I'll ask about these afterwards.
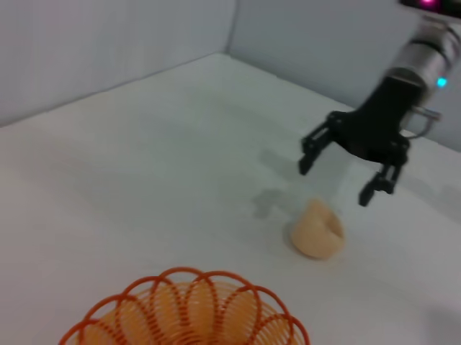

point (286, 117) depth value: 72.7 centimeters.
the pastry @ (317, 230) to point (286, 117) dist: 34.2 centimeters.
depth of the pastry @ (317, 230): 41.9 centimeters.
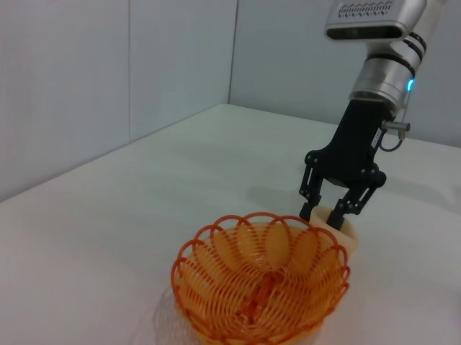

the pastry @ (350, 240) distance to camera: 42.6 centimeters.
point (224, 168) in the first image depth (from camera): 53.1 centimeters.
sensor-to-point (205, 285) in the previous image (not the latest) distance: 33.3 centimeters.
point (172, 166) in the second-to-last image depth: 49.9 centimeters.
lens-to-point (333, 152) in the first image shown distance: 66.3 centimeters.
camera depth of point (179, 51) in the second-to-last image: 74.7 centimeters.
